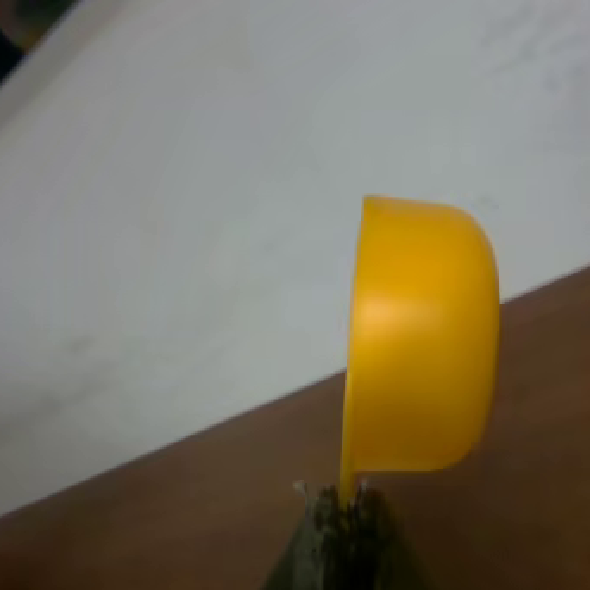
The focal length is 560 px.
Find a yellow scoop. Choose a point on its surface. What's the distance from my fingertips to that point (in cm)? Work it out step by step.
Where the fingertips would meet: pixel (354, 515), depth ≈ 9.5 cm
Yellow scoop: pixel (423, 326), depth ≈ 9.2 cm
Forward = object depth − fingertip depth = 9.2 − 9.5 = -0.3 cm
Right of the fingertips ≈ 1.1 cm
Down from the fingertips ≈ -3.2 cm
Total distance = √(forward² + right² + down²) = √((-0.3)² + 1.1² + (-3.2)²) = 3.4 cm
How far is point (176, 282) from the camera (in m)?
0.545
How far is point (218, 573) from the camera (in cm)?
47.8
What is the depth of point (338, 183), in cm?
46.2
